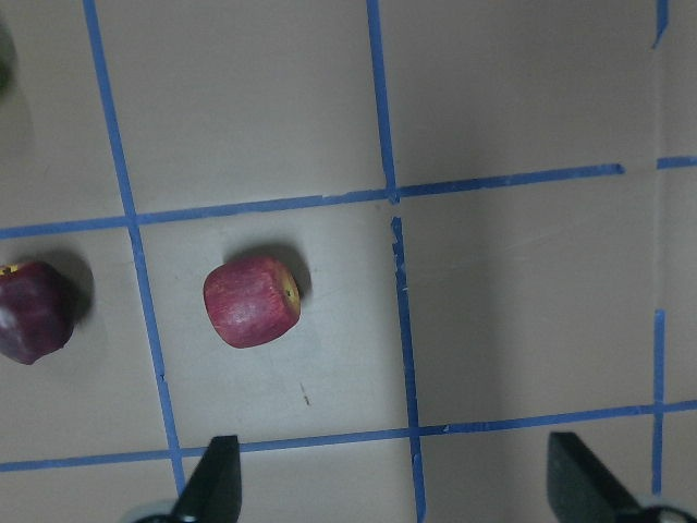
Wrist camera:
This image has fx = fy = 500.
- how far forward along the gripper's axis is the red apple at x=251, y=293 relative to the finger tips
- 249 mm.
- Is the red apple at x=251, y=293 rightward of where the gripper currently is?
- No.
